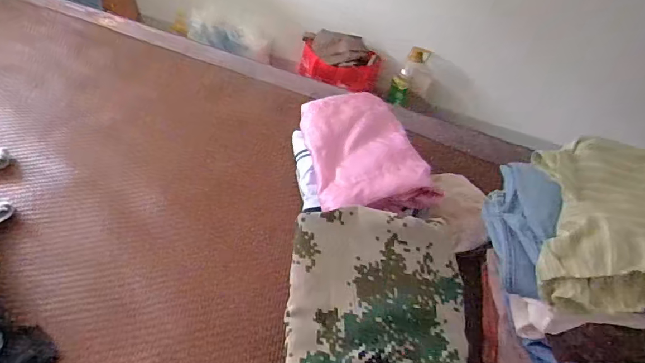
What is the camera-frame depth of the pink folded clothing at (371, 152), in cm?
80.3
